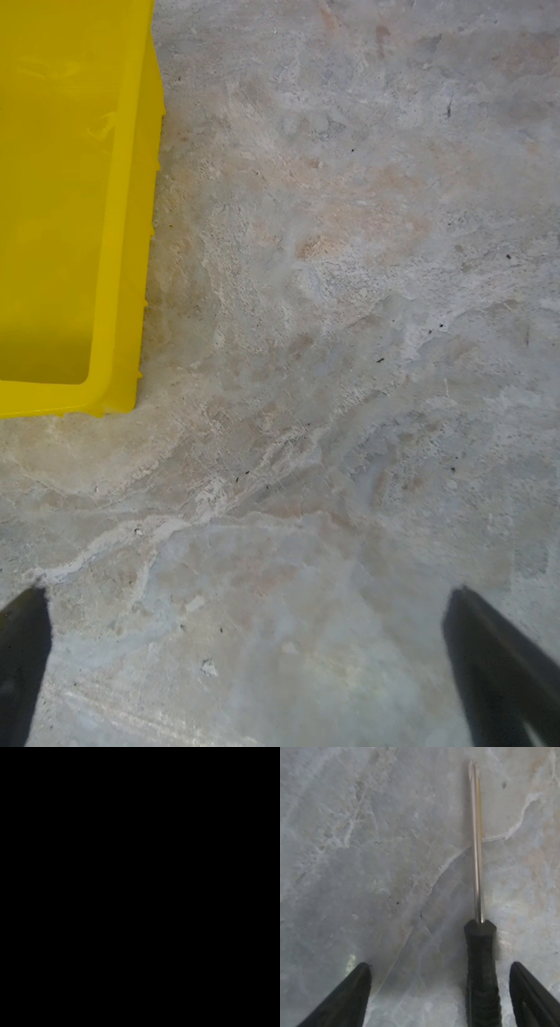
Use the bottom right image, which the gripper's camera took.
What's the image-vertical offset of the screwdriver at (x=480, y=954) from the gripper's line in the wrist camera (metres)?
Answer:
up by 0.009 metres
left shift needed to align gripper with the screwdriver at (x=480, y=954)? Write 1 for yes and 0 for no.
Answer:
0
